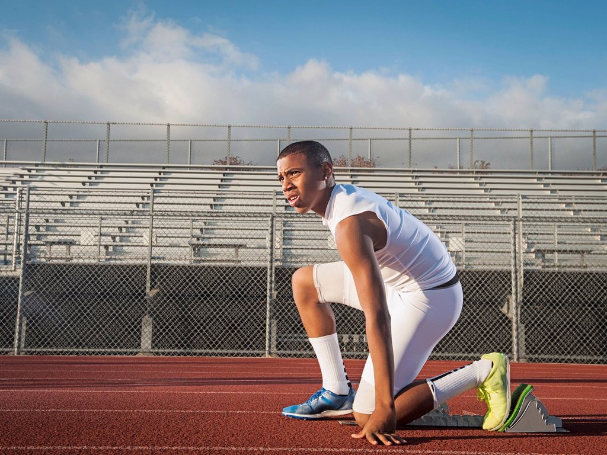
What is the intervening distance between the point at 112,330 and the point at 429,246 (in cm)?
704

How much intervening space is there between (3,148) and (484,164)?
47.5 ft

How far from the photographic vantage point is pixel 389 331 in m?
2.56

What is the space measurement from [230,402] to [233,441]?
1342 mm

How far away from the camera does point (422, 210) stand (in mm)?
15430

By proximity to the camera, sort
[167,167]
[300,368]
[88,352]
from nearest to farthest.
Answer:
[300,368], [88,352], [167,167]

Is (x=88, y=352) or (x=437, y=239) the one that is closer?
(x=437, y=239)

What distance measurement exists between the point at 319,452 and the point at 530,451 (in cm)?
99

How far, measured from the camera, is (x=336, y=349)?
3367 mm

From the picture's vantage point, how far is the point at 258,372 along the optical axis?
22.3ft

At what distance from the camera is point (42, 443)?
2.78 meters

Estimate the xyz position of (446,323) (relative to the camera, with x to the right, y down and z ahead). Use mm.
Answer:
(750, 505, 3078)

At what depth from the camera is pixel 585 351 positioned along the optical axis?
29.0 feet

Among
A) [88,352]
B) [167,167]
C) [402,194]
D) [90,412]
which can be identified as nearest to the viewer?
[90,412]

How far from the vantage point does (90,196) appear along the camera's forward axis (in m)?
15.9

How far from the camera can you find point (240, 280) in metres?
9.27

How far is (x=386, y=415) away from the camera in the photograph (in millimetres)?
2572

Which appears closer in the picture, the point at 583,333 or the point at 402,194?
the point at 583,333

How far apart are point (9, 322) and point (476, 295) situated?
718 cm

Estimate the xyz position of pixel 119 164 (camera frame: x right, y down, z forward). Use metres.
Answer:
(-5.41, -1.84, 17.27)

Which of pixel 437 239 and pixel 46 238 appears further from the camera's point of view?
pixel 46 238

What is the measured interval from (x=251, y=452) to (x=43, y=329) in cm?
729

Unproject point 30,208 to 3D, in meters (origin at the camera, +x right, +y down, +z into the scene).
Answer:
(-6.53, -0.45, 14.05)
